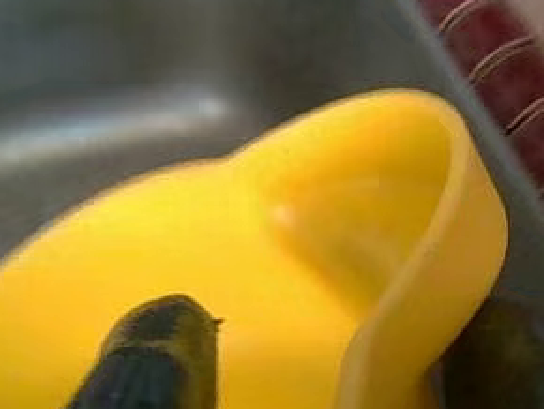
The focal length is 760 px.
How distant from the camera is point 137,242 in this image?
14.8 cm

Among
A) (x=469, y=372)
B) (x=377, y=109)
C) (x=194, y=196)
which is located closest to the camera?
(x=469, y=372)

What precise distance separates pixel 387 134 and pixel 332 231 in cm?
2.2

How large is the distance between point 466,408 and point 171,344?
0.118 feet

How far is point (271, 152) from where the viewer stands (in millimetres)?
145

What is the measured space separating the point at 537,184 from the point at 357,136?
0.07 m

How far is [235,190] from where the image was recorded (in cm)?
14.7

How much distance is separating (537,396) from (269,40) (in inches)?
10.57

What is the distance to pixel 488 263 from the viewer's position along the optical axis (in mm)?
91

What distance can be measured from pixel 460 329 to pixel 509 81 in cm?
12.3

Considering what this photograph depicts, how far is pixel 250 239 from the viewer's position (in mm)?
146

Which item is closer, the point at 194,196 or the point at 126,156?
the point at 194,196

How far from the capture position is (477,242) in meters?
0.09

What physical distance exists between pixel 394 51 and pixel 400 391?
0.18 m

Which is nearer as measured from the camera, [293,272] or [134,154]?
[293,272]

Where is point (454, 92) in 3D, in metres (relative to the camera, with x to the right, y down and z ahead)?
(0.050, -0.030, 0.210)

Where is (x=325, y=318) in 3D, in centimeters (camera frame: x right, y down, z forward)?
(1.0, 2.1, 13.8)

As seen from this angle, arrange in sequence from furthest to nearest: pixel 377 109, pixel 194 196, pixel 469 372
pixel 194 196
pixel 377 109
pixel 469 372

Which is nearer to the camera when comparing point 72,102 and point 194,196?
point 194,196

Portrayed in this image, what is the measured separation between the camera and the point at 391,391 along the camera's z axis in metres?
0.08

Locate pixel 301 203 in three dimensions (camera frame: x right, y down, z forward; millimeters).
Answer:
(5, 0, 142)

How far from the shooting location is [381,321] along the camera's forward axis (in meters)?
0.08

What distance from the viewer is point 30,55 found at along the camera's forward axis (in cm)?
33.2
